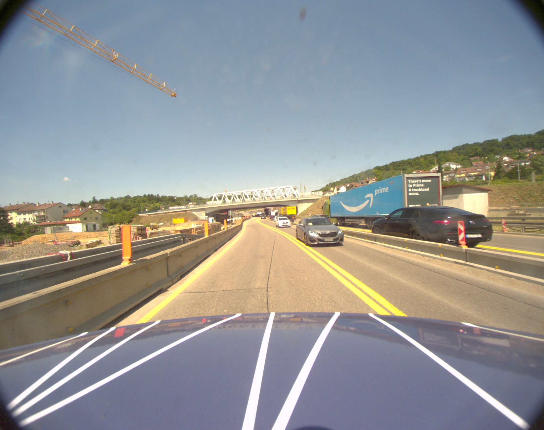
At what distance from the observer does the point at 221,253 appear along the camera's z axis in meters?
9.26

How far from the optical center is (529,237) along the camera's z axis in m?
9.40

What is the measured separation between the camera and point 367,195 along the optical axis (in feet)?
56.0

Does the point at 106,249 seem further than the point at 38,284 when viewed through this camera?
Yes

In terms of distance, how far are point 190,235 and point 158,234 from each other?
3543mm

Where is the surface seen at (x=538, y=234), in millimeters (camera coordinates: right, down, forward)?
(13868, 920, 9966)

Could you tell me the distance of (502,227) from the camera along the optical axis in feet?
18.5

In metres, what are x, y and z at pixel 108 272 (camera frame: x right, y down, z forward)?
(-3.18, 1.06, 3.69)

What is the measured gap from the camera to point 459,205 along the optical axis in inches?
1020

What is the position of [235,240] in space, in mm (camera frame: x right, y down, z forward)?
(-2863, 1764, 14396)

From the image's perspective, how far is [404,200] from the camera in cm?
1274

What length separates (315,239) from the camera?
974 cm

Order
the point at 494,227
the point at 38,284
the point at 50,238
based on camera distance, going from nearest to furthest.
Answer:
the point at 38,284 → the point at 494,227 → the point at 50,238

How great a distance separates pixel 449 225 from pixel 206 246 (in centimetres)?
830

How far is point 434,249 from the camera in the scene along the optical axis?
5750 mm

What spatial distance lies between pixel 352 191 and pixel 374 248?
41.3 feet

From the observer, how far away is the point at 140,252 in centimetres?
465

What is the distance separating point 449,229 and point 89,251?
26976 mm

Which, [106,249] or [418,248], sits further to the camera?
[106,249]

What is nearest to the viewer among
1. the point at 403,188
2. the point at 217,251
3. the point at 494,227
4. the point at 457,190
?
the point at 494,227

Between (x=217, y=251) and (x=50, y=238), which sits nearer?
(x=217, y=251)

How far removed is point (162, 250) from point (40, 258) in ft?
67.1

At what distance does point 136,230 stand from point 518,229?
24.7 m
